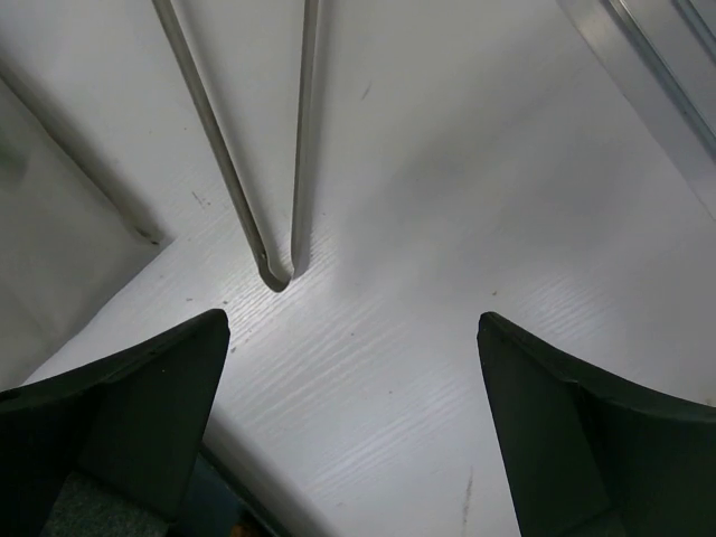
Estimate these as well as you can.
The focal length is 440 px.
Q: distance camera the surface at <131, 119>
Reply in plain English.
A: I'd estimate 10.5 in.
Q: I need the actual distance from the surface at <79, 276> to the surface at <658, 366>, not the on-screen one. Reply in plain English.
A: It's about 14.4 in.
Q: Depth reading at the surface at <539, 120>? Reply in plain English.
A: About 9.9 in from the camera.
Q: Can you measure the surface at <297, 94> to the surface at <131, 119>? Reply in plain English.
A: Straight line: 4.1 in.
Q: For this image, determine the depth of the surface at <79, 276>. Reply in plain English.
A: It's roughly 10.8 in from the lens.
